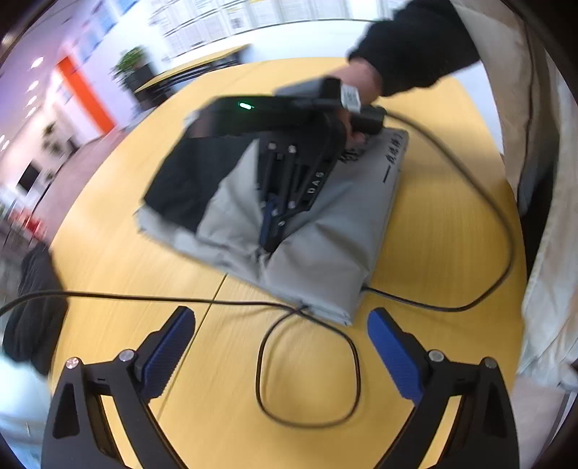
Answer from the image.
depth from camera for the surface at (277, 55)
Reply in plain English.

The depth is 1.44m.

